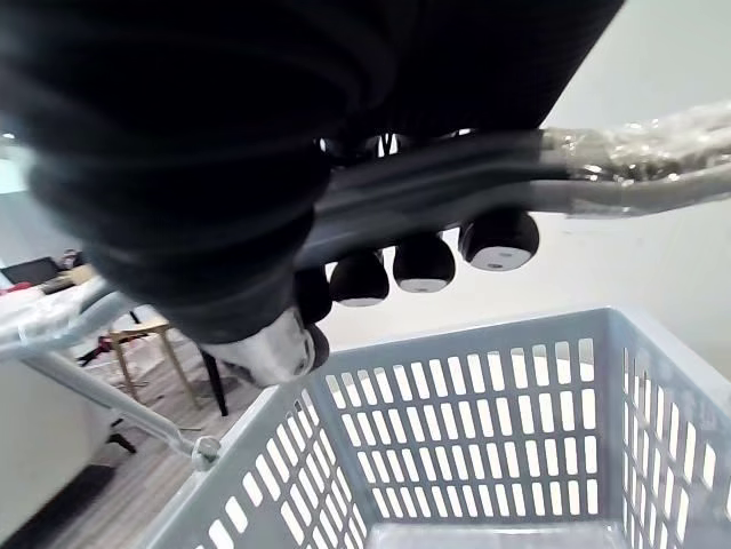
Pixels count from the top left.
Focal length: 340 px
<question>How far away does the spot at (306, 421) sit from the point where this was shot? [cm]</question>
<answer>29.3 cm</answer>
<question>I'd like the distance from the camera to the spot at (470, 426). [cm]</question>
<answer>28.6 cm</answer>
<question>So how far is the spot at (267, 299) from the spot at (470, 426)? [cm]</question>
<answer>26.8 cm</answer>
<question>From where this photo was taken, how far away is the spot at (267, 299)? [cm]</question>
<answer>6.9 cm</answer>
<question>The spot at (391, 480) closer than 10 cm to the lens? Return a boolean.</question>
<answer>False</answer>
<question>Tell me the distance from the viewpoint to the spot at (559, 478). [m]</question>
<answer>0.273 m</answer>
